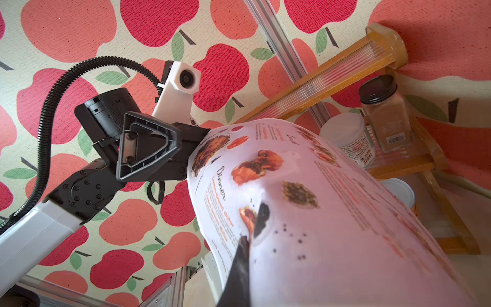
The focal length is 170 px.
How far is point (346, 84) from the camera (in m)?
0.230
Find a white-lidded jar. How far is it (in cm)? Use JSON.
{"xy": [342, 130], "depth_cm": 27.6}
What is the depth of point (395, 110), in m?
0.237
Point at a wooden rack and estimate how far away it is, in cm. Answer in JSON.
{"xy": [332, 77], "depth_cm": 27.2}
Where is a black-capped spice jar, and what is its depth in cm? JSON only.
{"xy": [385, 111], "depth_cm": 24.0}
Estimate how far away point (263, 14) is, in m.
0.449
